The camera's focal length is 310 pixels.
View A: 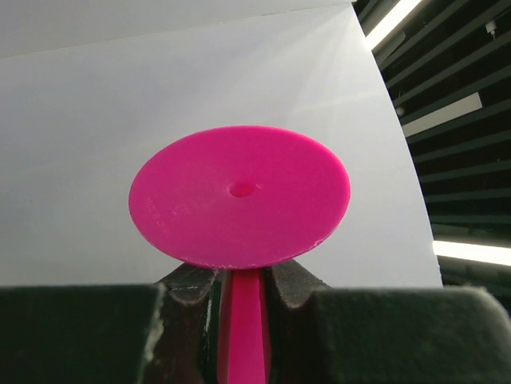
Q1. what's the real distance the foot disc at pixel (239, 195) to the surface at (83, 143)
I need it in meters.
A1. 0.638 metres

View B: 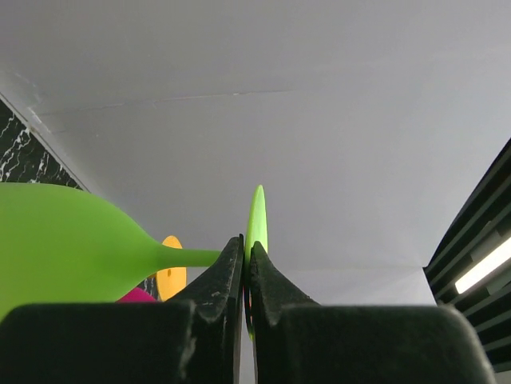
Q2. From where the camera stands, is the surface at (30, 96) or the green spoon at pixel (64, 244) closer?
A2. The green spoon at pixel (64, 244)

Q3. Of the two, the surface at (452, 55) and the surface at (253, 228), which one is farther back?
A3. The surface at (452, 55)

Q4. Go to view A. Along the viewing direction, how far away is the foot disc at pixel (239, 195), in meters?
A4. 0.110 metres

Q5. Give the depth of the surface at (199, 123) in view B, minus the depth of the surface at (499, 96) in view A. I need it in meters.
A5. -1.223 metres

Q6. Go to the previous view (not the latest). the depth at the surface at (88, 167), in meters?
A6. 0.635 metres

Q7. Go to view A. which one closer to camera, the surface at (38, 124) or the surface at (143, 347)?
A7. The surface at (143, 347)

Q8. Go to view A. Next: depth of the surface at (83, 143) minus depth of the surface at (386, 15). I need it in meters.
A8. -1.406 metres

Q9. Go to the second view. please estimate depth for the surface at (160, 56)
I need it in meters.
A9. 0.506 metres

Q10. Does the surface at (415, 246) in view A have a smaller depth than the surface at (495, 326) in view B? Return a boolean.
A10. True

